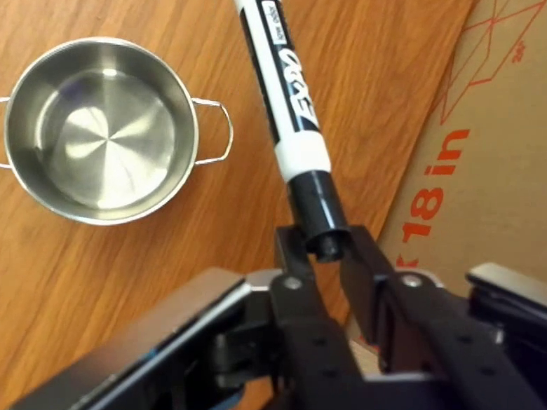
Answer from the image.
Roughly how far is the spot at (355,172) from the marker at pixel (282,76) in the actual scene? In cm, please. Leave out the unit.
18.5
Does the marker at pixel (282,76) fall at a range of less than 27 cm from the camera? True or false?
true
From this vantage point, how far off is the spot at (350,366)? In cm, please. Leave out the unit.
9.3
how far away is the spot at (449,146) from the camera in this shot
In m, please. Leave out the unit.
0.345
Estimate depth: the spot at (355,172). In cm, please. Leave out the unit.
36.0
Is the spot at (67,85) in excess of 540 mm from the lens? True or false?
false
